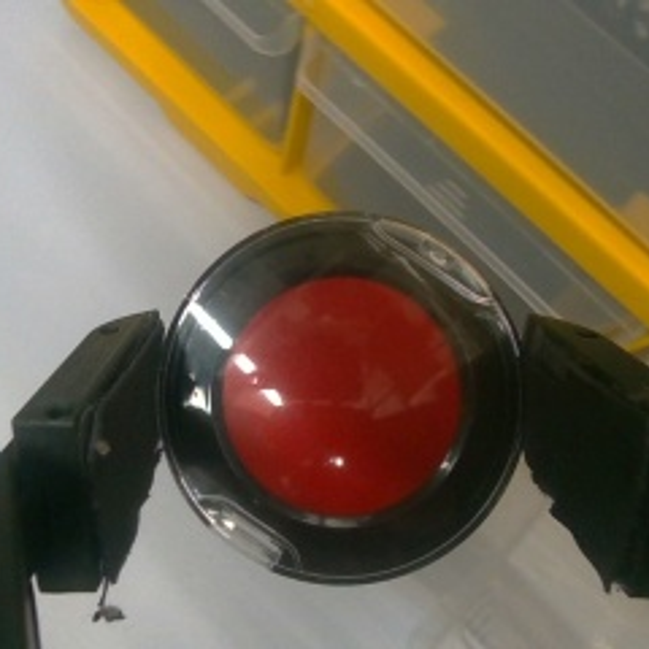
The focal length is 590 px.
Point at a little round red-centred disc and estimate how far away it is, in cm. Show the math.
Pixel: (342, 390)
Edge pixels: (342, 277), (342, 517)
Apparent span = 517 - 277 = 240 px
Physical span ~ 3.5 cm
Distance = focal length * physical span / apparent span = 590 * 3.5 / 240 = 8.6 cm
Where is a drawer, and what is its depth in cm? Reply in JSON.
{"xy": [244, 33], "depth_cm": 17.0}
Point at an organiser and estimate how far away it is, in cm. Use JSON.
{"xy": [409, 174], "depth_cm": 16.0}
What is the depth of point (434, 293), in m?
0.087
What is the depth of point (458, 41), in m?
0.133
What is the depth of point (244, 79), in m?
0.216
